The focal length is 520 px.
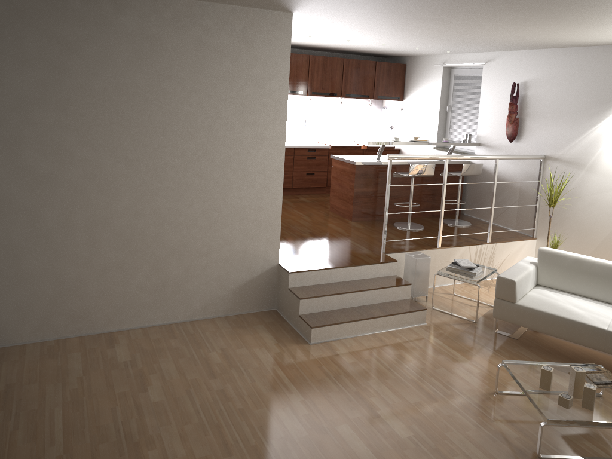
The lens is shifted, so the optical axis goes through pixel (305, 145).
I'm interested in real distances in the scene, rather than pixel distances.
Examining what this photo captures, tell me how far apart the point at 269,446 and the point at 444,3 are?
3176 mm

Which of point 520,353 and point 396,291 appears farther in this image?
point 396,291

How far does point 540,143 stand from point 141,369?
5.18m

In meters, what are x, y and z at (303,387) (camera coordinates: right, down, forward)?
(-0.01, 1.72, 3.73)

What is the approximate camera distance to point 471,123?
7.76m

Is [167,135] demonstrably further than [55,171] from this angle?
Yes

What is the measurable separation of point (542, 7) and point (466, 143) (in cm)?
371

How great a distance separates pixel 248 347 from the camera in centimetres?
426

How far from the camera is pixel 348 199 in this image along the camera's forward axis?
22.7 ft

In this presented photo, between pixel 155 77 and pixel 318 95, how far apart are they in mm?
4261

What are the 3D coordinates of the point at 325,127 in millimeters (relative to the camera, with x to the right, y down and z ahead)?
(339, -317, 9136)

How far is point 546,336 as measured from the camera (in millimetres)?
4805

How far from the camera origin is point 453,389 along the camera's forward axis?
12.6 feet

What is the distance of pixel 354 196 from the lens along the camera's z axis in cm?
681

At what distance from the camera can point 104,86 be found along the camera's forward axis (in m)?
4.14

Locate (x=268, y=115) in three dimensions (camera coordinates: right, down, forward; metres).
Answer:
(-0.35, -0.27, 4.78)

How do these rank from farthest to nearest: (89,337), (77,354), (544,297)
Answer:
(544,297)
(89,337)
(77,354)

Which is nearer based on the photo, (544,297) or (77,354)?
(77,354)

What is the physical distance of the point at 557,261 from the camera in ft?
16.2

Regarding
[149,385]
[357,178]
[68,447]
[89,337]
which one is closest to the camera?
[68,447]

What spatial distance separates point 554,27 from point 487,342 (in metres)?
2.86

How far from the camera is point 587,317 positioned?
4305mm

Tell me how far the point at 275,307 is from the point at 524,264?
242cm
